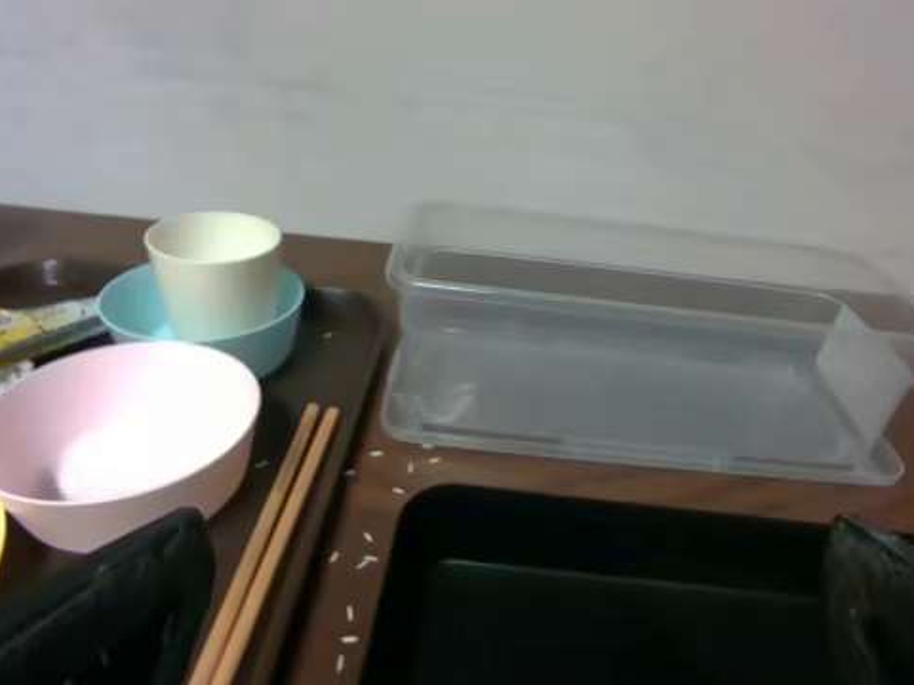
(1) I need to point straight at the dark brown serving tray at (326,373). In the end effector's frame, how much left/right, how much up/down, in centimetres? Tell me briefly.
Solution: Shift 12.1 cm to the left and 11.8 cm down.
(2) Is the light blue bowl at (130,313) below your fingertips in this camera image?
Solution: No.
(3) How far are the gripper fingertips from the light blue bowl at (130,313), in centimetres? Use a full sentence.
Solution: Measured at the fingertips, my distance to the light blue bowl at (130,313) is 37.3 cm.
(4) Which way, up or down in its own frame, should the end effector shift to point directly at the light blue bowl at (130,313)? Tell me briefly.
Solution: It's down in the gripper's frame.
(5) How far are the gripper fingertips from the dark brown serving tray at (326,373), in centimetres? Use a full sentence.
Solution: Measured at the fingertips, my distance to the dark brown serving tray at (326,373) is 33.3 cm.
